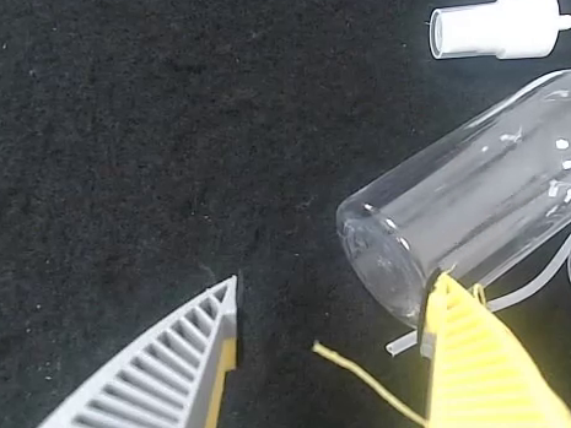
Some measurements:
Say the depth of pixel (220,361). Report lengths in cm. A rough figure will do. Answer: Its depth is about 11 cm.
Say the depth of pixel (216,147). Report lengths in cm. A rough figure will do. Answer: Its depth is about 19 cm.
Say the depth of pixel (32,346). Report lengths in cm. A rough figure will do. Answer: Its depth is about 16 cm.
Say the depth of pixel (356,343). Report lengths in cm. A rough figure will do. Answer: Its depth is about 16 cm.
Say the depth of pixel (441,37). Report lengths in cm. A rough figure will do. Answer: Its depth is about 20 cm.
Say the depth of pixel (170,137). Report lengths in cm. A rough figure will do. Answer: Its depth is about 19 cm.
